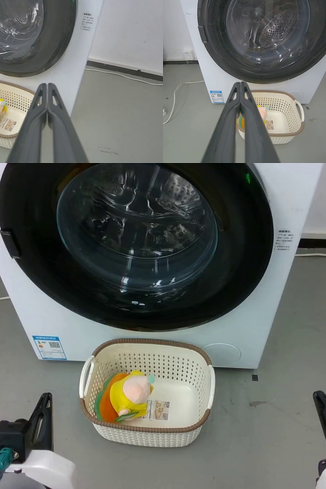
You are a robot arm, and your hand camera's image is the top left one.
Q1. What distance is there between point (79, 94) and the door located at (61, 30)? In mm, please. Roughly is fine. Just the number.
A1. 533

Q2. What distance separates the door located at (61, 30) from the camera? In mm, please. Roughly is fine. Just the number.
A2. 389

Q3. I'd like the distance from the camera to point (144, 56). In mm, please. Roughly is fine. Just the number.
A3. 1044

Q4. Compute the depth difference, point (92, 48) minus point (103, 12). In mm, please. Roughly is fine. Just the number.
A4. 151

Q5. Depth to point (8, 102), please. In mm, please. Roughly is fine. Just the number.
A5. 643

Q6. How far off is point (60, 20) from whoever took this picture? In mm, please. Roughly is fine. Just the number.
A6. 378

